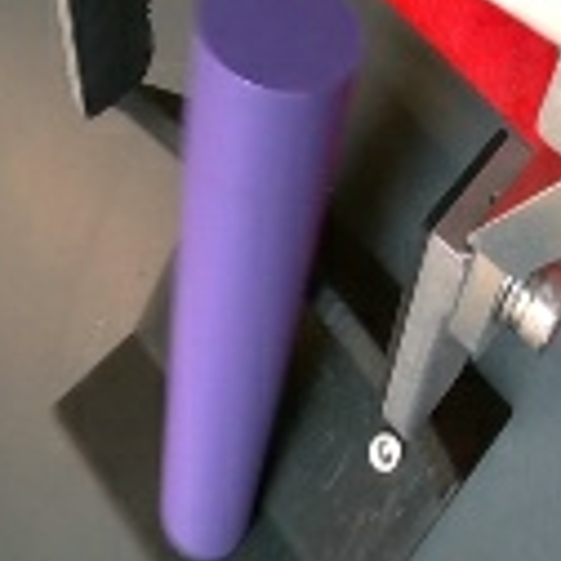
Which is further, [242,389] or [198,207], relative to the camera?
[242,389]

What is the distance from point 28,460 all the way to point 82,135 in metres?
0.115

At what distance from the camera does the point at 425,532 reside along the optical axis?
226 millimetres

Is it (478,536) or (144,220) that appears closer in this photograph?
(478,536)

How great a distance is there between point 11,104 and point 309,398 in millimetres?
173

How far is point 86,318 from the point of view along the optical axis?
0.958ft

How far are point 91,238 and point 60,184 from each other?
0.024m

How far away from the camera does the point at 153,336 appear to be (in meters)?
0.269

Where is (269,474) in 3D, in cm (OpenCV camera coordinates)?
(-0.4, 5.3, 24.9)

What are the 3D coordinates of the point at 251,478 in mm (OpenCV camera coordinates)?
(-9, 46, 211)

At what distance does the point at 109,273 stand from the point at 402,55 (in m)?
0.134

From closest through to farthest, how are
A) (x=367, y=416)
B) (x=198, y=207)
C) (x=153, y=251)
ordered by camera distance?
(x=198, y=207)
(x=367, y=416)
(x=153, y=251)

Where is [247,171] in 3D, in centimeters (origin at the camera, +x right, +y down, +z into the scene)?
(-0.7, -1.6, 13.5)

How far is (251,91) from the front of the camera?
12.5 centimetres

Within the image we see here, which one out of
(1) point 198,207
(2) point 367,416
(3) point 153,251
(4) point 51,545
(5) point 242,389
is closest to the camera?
(1) point 198,207

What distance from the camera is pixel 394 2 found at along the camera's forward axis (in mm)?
183

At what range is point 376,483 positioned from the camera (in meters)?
0.231

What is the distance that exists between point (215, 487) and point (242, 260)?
0.076 meters

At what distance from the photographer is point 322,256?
0.653 feet

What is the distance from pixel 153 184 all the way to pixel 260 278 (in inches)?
5.30

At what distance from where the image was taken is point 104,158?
0.286 metres

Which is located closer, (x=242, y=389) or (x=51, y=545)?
(x=242, y=389)

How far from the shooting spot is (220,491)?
8.13 inches
